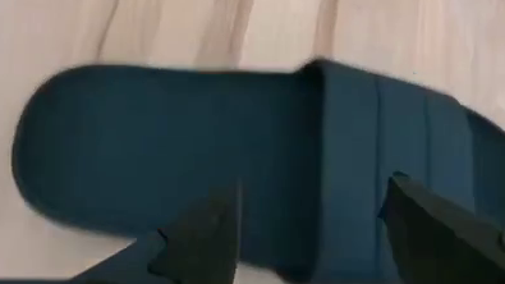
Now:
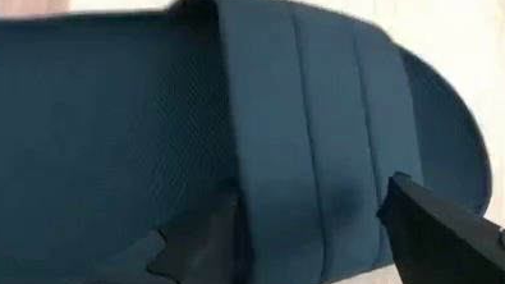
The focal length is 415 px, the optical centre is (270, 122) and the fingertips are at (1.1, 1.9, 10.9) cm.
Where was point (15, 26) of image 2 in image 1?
[194, 76]
